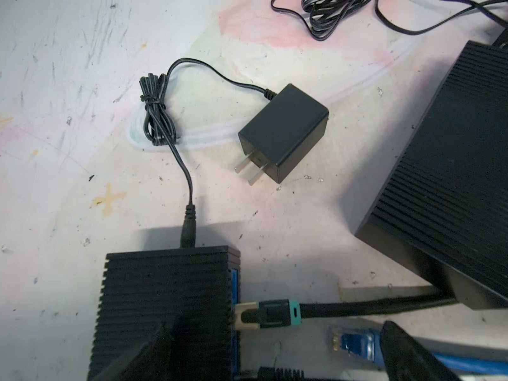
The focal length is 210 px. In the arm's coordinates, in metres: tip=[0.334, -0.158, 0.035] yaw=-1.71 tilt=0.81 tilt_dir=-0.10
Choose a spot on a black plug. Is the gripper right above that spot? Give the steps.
Black plug: at (267, 313)
Where the gripper would land: (272, 327)
Offset right in the picture ≈ -0.003 m
Offset up in the picture ≈ 0.006 m
Picture right, in the arm's axes = (cos(yaw), sin(yaw)) = (cos(-1.71), sin(-1.71)) = (-0.139, -0.990)
Picture up, in the arm's axes = (-sin(yaw), cos(yaw)) = (0.990, -0.139)
Move = offset right × picture right + offset up × picture up = -0.003 × (-0.139, -0.990) + 0.006 × (0.990, -0.139) = (0.006, 0.002) m
New position = tip + move = (0.334, -0.158) + (0.006, 0.002) = (0.340, -0.156) m
Length of the move = √(0.006² + 0.002²) = 0.006 m
Lined up (within 0.02 m)? 0.006 < 0.02, so yes
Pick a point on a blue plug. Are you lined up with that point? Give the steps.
Blue plug: at (351, 343)
Where the gripper would land: (272, 327)
Offset right in the picture ≈ 0.041 m
Offset up in the picture ≈ -0.008 m
Picture right, in the arm's axes = (cos(yaw), sin(yaw)) = (cos(-1.71), sin(-1.71)) = (-0.139, -0.990)
Picture up, in the arm's axes = (-sin(yaw), cos(yaw)) = (0.990, -0.139)
Move = offset right × picture right + offset up × picture up = 0.041 × (-0.139, -0.990) + (-0.008) × (0.990, -0.139) = (-0.014, -0.039) m
New position = tip + move = (0.334, -0.158) + (-0.014, -0.039) = (0.320, -0.197) m
Length of the move = √((-0.014)² + (-0.039)²) = 0.041 m
Lined up (within 0.02 m)? 0.041 ≥ 0.02, so no
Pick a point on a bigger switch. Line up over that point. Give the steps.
Bigger switch: at (471, 165)
Where the gripper would land: (272, 327)
Offset right in the picture ≈ 0.103 m
Offset up in the picture ≈ 0.073 m
Picture right, in the arm's axes = (cos(yaw), sin(yaw)) = (cos(-1.71), sin(-1.71)) = (-0.139, -0.990)
Picture up, in the arm's axes = (-sin(yaw), cos(yaw)) = (0.990, -0.139)
Move = offset right × picture right + offset up × picture up = 0.103 × (-0.139, -0.990) + 0.073 × (0.990, -0.139) = (0.058, -0.112) m
New position = tip + move = (0.334, -0.158) + (0.058, -0.112) = (0.392, -0.270) m
Length of the move = √(0.058² + (-0.112)²) = 0.126 m
Already lined up (within 0.02 m)? 0.126 ≥ 0.02, so no
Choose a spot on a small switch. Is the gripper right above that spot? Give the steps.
Small switch: at (168, 290)
Where the gripper would land: (272, 327)
Offset right in the picture ≈ -0.051 m
Offset up in the picture ≈ 0.017 m
Picture right, in the arm's axes = (cos(yaw), sin(yaw)) = (cos(-1.71), sin(-1.71)) = (-0.139, -0.990)
Picture up, in the arm's axes = (-sin(yaw), cos(yaw)) = (0.990, -0.139)
Move = offset right × picture right + offset up × picture up = -0.051 × (-0.139, -0.990) + 0.017 × (0.990, -0.139) = (0.024, 0.048) m
New position = tip + move = (0.334, -0.158) + (0.024, 0.048) = (0.358, -0.110) m
Length of the move = √(0.024² + 0.048²) = 0.054 m
Lined up (within 0.02 m)? 0.054 ≥ 0.02, so no
